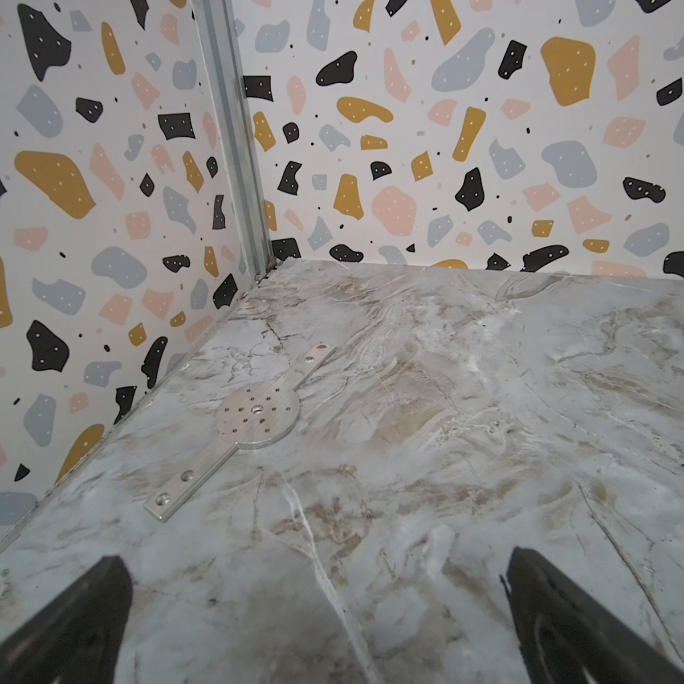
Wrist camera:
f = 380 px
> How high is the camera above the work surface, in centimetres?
The camera is at 21.3 cm.
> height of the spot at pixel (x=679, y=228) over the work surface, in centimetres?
It's 3.7 cm up.
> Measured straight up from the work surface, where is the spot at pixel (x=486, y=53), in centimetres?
It's 20.4 cm up.
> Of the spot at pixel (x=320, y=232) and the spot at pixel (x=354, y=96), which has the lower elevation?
The spot at pixel (x=320, y=232) is lower.
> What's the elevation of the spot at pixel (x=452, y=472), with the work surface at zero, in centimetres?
Its height is 0.0 cm.
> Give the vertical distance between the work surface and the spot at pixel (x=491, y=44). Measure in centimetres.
It's 21.0 cm up.
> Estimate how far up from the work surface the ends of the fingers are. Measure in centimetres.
The tips are 11.8 cm up.
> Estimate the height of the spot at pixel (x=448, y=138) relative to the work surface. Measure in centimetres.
Its height is 13.3 cm.
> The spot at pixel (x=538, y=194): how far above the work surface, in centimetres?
It's 7.4 cm up.
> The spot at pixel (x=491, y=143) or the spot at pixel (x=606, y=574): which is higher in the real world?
It's the spot at pixel (x=491, y=143).
